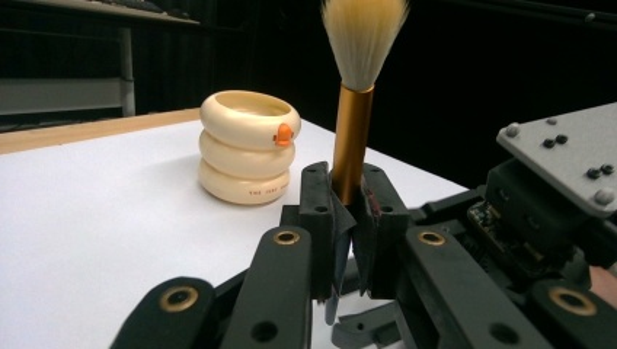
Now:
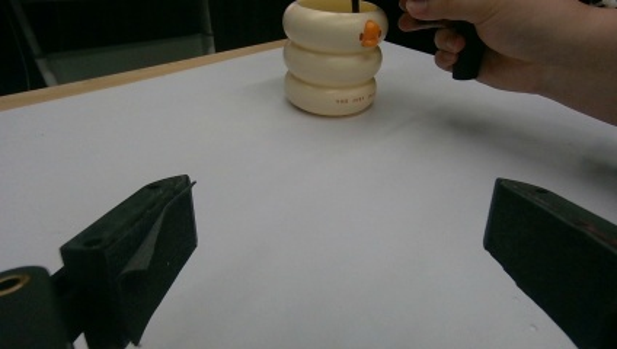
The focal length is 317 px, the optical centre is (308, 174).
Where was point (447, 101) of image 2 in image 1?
hidden
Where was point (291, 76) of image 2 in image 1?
[205, 163]
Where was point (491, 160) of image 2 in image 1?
hidden
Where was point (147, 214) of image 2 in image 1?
on the gripper
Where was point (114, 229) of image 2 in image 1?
on the gripper
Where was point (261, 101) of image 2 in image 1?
[172, 182]
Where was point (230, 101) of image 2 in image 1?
[138, 180]
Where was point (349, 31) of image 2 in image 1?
[264, 132]
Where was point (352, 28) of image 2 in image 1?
[267, 129]
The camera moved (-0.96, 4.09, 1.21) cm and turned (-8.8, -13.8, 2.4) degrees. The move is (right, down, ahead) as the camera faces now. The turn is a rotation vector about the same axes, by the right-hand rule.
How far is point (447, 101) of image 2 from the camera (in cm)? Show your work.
Match in image 1: hidden, so can't triangulate
Depth: about 38.1 cm
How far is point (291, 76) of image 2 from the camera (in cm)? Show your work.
Match in image 1: (205, 163)
Lens distortion: small
With the camera's turn undone = (205, 163) rotated by (8.8, 13.8, -2.4) degrees = (283, 118)
Shift in y = 118 - 76 = 42 px
Pixels from centre = 118 - 174 = -56 px
Depth = (focal length * move down - pixels from centre * move ahead) / shift = (317 * 4.09 - (-56) * 1.21) / 42 = (1296.53 - (-67.76)) / 42 = 1364.29 / 42 = 32.5 cm
